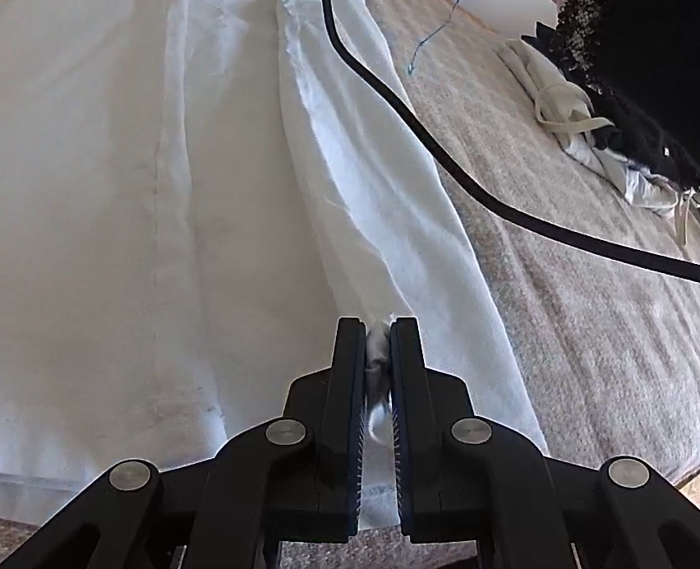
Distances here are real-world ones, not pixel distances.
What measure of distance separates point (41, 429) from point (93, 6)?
18.5 centimetres

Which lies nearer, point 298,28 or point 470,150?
point 298,28

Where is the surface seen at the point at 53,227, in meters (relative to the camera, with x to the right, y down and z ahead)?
(-0.086, -0.013, 0.129)

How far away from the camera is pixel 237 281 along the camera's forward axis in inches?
6.30

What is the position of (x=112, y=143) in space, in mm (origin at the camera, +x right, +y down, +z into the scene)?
(-79, -44, 149)

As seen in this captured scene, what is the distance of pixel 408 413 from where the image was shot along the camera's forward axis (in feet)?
0.286

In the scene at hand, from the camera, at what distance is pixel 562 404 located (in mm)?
213

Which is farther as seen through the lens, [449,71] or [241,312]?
[449,71]

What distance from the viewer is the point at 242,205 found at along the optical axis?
176 mm

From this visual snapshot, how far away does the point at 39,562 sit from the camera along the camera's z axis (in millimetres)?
52

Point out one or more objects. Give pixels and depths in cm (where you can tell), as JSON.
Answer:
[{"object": "black cable", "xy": [395, 101]}, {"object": "white garment", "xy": [75, 182], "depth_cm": 13.7}]

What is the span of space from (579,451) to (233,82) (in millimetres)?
225

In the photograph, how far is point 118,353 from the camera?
0.122 meters

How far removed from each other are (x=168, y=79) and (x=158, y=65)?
1.1 cm

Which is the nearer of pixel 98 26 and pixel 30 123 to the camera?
pixel 30 123

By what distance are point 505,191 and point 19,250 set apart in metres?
0.278

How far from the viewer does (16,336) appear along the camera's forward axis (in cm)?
10.6

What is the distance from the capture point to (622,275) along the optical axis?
1.119ft
